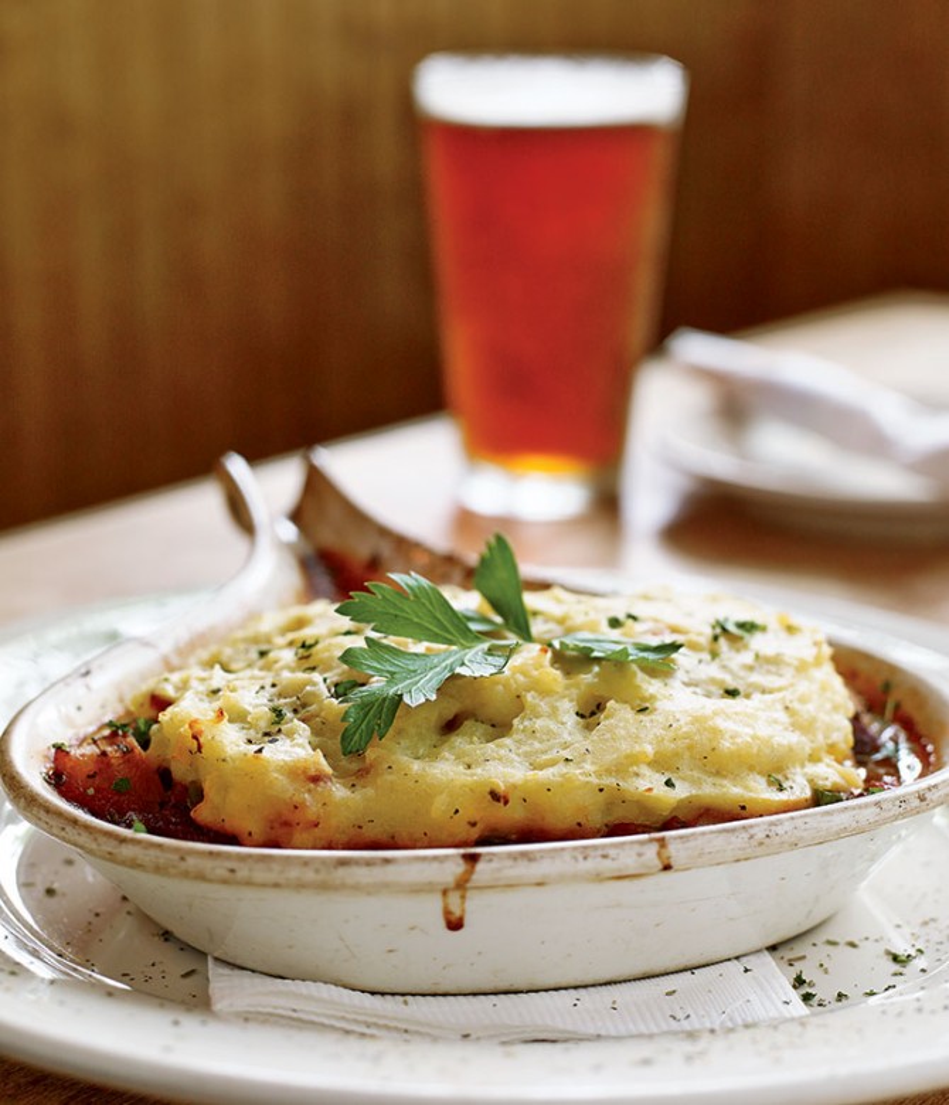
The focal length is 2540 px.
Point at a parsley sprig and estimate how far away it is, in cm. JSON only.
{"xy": [455, 633], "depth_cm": 53.7}
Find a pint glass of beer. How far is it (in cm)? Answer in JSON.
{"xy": [546, 262], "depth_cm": 86.2}
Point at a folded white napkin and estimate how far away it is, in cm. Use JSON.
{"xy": [524, 1012], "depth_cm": 48.7}
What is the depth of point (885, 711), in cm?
58.7
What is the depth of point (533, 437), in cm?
88.7
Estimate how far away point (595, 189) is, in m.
0.849
